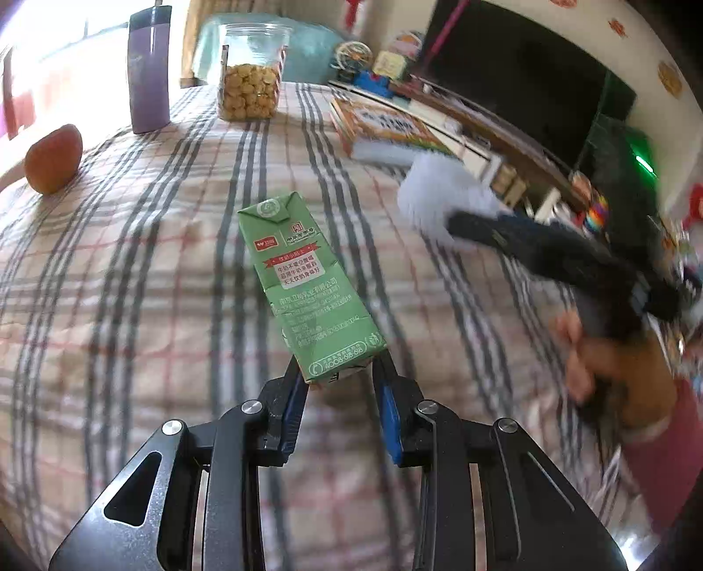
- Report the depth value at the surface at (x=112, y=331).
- 115 millimetres
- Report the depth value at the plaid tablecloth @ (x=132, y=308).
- 127 millimetres
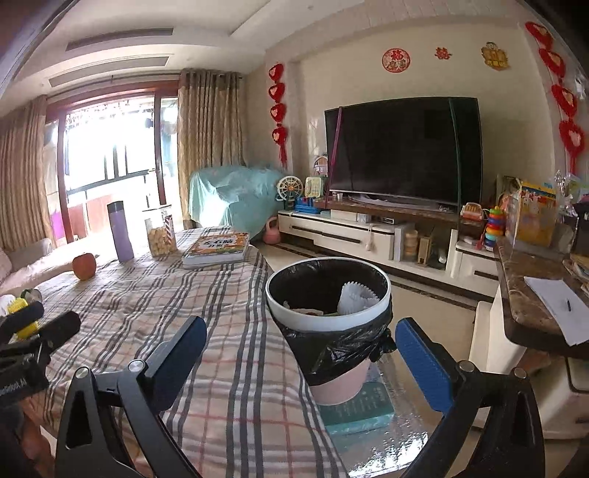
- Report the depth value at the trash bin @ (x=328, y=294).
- 446 millimetres
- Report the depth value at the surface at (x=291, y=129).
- 2085 millimetres
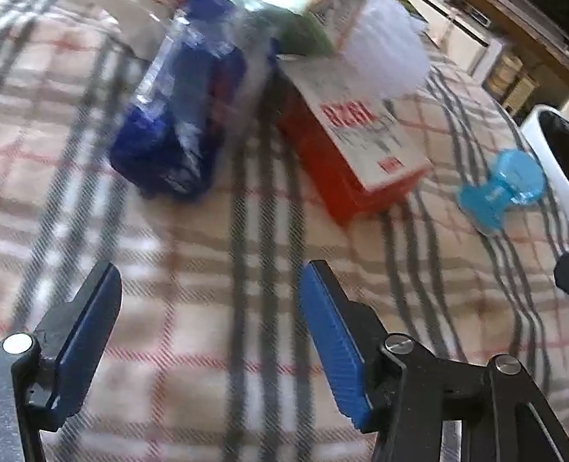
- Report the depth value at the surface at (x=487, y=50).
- 1188 millimetres
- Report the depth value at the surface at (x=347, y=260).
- 175 millimetres
